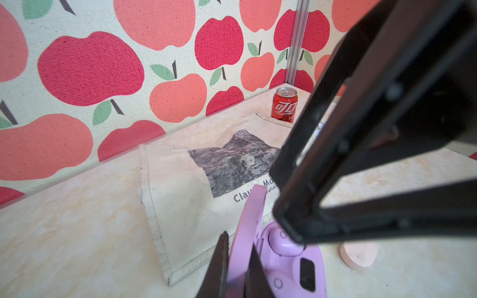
(1) Distance of the red can from the lens?
Solution: approximately 0.425 metres
(2) open gripper how much for the red can?
Solution: approximately 0.062 metres
